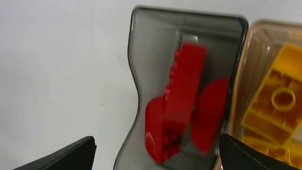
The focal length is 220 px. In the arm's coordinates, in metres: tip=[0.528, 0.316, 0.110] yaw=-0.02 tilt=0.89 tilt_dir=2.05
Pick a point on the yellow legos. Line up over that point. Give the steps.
Yellow legos: pixel (286, 95)
Where the gripper would land: (181, 129)
Error right in the picture ≈ 0.076 m
Error up in the picture ≈ 0.031 m
Picture right, in the arm's axes = (cos(yaw), sin(yaw)) = (cos(-0.02), sin(-0.02)) = (1.000, -0.020)
Picture up, in the arm's axes = (-sin(yaw), cos(yaw)) = (0.020, 1.000)
Move = error right * picture right + error up * picture up = 0.076 * (1.000, -0.020) + 0.031 * (0.020, 1.000) = (0.077, 0.029) m
Target = tip + move = (0.528, 0.316) + (0.077, 0.029) = (0.605, 0.345) m
Length of the move = sqrt(0.077^2 + 0.029^2) = 0.082 m
Lined up before the move (within 0.02 m)? 0.082 >= 0.02, so no
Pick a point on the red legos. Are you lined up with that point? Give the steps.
Red legos: pixel (177, 104)
Where the gripper would land: (181, 129)
Error right in the picture ≈ 0.000 m
Error up in the picture ≈ 0.022 m
Picture right, in the arm's axes = (cos(yaw), sin(yaw)) = (cos(-0.02), sin(-0.02)) = (1.000, -0.020)
Picture up, in the arm's axes = (-sin(yaw), cos(yaw)) = (0.020, 1.000)
Move = error right * picture right + error up * picture up = 0.000 * (1.000, -0.020) + 0.022 * (0.020, 1.000) = (0.000, 0.022) m
Target = tip + move = (0.528, 0.316) + (0.000, 0.022) = (0.528, 0.338) m
Length of the move = sqrt(0.000^2 + 0.022^2) = 0.022 m
Lined up (within 0.02 m)? 0.022 >= 0.02, so no
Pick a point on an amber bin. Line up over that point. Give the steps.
Amber bin: pixel (272, 28)
Where the gripper would land: (181, 129)
Error right in the picture ≈ 0.069 m
Error up in the picture ≈ 0.066 m
Picture right, in the arm's axes = (cos(yaw), sin(yaw)) = (cos(-0.02), sin(-0.02)) = (1.000, -0.020)
Picture up, in the arm's axes = (-sin(yaw), cos(yaw)) = (0.020, 1.000)
Move = error right * picture right + error up * picture up = 0.069 * (1.000, -0.020) + 0.066 * (0.020, 1.000) = (0.070, 0.065) m
Target = tip + move = (0.528, 0.316) + (0.070, 0.065) = (0.598, 0.381) m
Length of the move = sqrt(0.070^2 + 0.065^2) = 0.096 m
Lined up before the move (within 0.02 m)? 0.096 >= 0.02, so no
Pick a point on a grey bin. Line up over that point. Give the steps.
Grey bin: pixel (153, 33)
Where the gripper would land: (181, 129)
Error right in the picture ≈ -0.018 m
Error up in the picture ≈ 0.078 m
Picture right, in the arm's axes = (cos(yaw), sin(yaw)) = (cos(-0.02), sin(-0.02)) = (1.000, -0.020)
Picture up, in the arm's axes = (-sin(yaw), cos(yaw)) = (0.020, 1.000)
Move = error right * picture right + error up * picture up = -0.018 * (1.000, -0.020) + 0.078 * (0.020, 1.000) = (-0.016, 0.078) m
Target = tip + move = (0.528, 0.316) + (-0.016, 0.078) = (0.512, 0.394) m
Length of the move = sqrt((-0.016)^2 + 0.078^2) = 0.080 m
Lined up before the move (within 0.02 m)? 0.080 >= 0.02, so no
